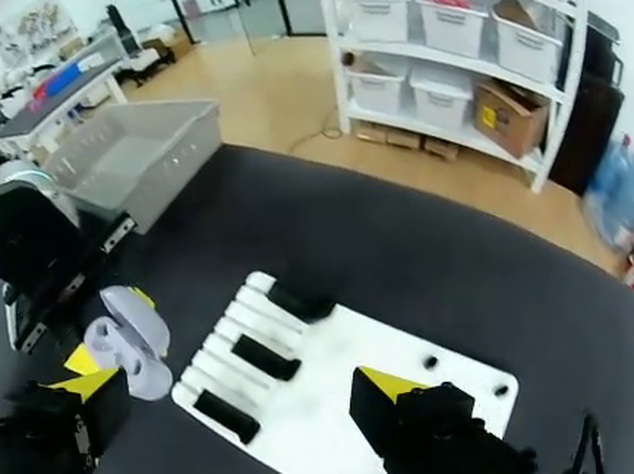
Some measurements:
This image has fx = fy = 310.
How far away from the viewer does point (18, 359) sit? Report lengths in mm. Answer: 257mm or so.
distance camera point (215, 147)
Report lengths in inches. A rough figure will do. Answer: Point (215, 147) sits about 19in away.
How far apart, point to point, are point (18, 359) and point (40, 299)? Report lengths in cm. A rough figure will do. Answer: About 28cm apart.
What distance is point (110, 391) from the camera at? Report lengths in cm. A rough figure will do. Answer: Around 7cm.
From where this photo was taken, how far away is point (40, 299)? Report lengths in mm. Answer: Looks like 150mm.
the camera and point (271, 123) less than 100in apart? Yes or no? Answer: yes
